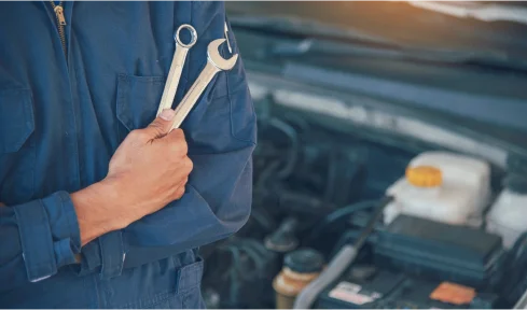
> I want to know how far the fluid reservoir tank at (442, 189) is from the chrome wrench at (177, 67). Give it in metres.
0.54 meters
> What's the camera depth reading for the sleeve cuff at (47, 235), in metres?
1.22 meters
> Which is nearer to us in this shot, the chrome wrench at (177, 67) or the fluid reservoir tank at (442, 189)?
The chrome wrench
